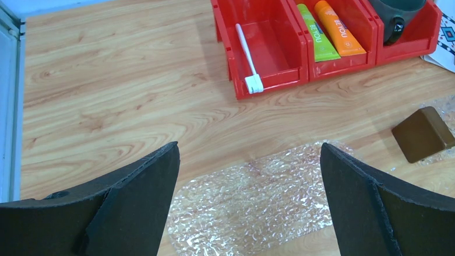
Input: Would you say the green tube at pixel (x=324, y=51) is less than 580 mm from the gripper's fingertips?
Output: yes
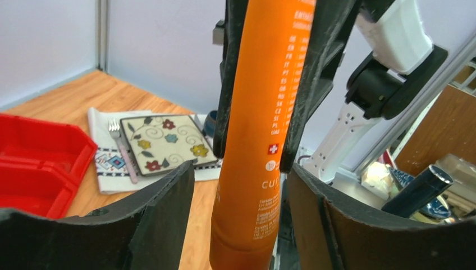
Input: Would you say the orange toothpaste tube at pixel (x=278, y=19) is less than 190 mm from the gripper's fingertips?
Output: yes
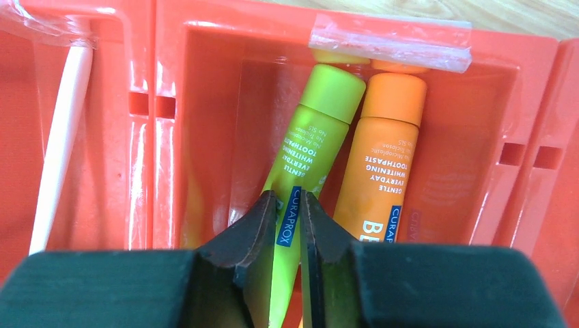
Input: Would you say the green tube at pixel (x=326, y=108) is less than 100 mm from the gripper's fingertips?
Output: yes
